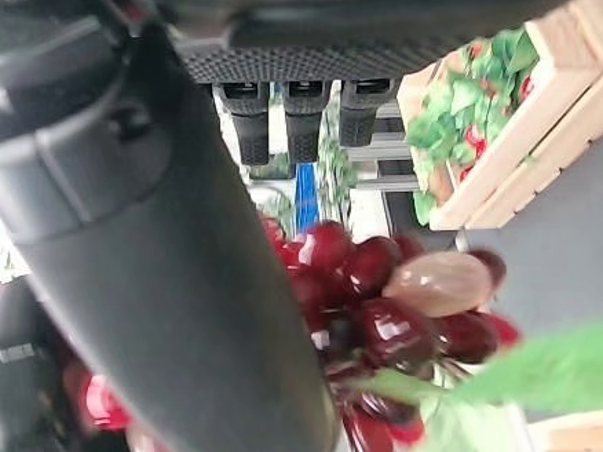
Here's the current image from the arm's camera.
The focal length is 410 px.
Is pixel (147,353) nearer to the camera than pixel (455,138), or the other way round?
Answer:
Pixel (147,353).
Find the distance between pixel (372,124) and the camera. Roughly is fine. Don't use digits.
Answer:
One hundred forty-nine millimetres.
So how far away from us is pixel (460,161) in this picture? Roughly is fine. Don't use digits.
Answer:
Seven hundred forty-three millimetres.
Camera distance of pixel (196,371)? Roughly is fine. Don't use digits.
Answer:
Sixty-four millimetres.
